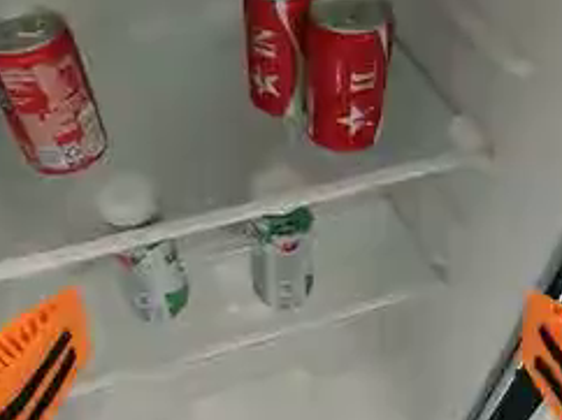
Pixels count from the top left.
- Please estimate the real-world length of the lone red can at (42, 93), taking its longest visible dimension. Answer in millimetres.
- Roughly 106 mm
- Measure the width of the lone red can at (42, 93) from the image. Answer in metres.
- Roughly 0.058 m
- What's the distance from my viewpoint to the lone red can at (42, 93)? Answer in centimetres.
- Roughly 34.9 cm
